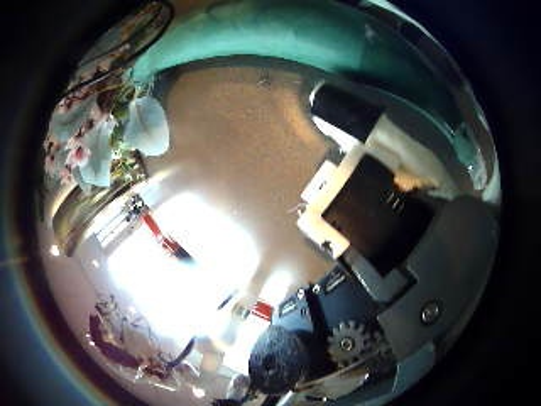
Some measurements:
Could you figure out which of the surface at x=266, y=122 and the surface at x=217, y=137 is farther away? Answer: Of the surface at x=266, y=122 and the surface at x=217, y=137, the one with the larger depth is the surface at x=217, y=137.
How far does the surface at x=284, y=156 lie from the point of view of this shot? Answer: The z-distance from the camera to the surface at x=284, y=156 is 73 mm.
From the surface at x=288, y=122, how far is the surface at x=266, y=122? Answer: The Euclidean distance from the surface at x=288, y=122 to the surface at x=266, y=122 measures 13 mm.
how far between the surface at x=217, y=185 and the surface at x=186, y=166 Answer: A string stretched from the surface at x=217, y=185 to the surface at x=186, y=166 would measure 47 mm.
More than 200 mm between the camera and the surface at x=217, y=185? (Y/N) Answer: N.
camera to the surface at x=186, y=166 distance pls Answer: Looking through the camera, the surface at x=186, y=166 is about 124 mm away.
Report the depth value at the surface at x=288, y=122. Answer: The surface at x=288, y=122 is at a depth of 61 mm.
